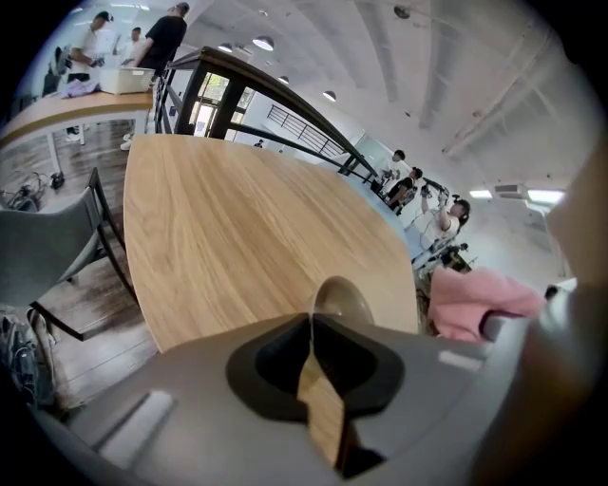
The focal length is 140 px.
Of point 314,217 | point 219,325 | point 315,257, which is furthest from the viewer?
point 314,217

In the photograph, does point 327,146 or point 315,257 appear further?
point 327,146

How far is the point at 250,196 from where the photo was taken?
0.258 m

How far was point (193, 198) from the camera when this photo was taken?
0.175m

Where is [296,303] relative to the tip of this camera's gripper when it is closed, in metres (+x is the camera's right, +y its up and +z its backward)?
(-0.022, -0.025, -0.065)

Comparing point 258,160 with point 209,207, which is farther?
point 258,160

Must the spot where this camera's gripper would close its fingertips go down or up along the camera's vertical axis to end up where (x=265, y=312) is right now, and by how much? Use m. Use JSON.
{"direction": "down", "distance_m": 0.024}

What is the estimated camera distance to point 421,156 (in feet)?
12.399

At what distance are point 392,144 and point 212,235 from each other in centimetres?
617.6

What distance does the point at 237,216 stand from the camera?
0.207 m

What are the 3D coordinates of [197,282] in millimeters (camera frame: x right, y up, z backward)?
(-111, -40, -120)

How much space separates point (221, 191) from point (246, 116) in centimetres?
772.3

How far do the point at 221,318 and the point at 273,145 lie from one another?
749.4 centimetres

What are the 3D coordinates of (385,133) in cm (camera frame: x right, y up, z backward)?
(279.5, 397.9, -408.1)

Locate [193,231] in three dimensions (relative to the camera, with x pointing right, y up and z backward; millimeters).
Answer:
(-142, 14, -149)

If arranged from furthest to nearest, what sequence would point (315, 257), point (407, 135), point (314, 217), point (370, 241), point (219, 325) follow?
point (407, 135)
point (370, 241)
point (314, 217)
point (315, 257)
point (219, 325)

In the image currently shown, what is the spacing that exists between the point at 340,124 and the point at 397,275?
254.88 inches

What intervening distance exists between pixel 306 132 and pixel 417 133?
173.55 inches

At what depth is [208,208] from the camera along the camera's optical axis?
7.22 inches

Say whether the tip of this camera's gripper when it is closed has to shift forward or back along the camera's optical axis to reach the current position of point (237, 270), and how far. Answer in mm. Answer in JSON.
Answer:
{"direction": "forward", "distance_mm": 46}

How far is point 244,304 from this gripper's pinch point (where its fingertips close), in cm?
8.1

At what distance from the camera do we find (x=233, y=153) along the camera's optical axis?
0.337 metres

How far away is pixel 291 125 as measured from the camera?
5.440 meters

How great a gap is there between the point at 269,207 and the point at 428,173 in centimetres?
606.2

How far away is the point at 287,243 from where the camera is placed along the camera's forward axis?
9.33 inches

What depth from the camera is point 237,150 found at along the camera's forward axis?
0.365m

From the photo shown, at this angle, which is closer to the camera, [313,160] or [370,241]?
[370,241]
